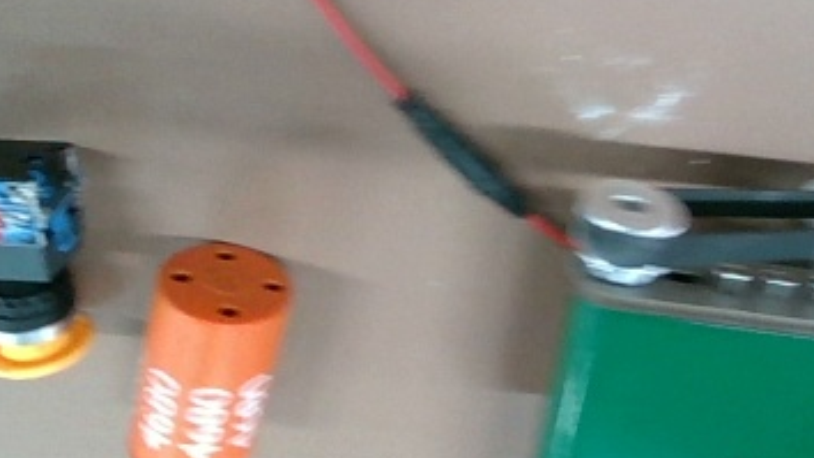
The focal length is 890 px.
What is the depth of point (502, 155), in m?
0.308
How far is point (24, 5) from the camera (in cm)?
28.2
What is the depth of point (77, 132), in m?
0.304
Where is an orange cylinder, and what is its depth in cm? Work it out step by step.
Position in the image: (210, 360)
Endpoints: (143, 348), (273, 381)
Size in the image = √((273 − 143)² + (381 − 348)²) = 134 px
Actual size ≈ 4.5 cm
Depth = focal length × actual size / size in the image = 890 × 4.5 / 134 = 29.9 cm
